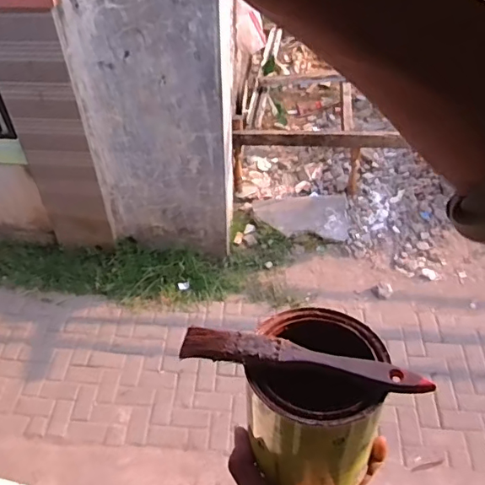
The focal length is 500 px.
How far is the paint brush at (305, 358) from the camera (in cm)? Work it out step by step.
Opposite edges: (182, 342), (433, 382)
True span across the view ≈ 18.0 cm
Span in pixels = √((433 - 182)² + (382 - 342)²) = 254 px
Distance = focal length × true span / span in pixels = 500 × 18.0 / 254 = 35.4 cm
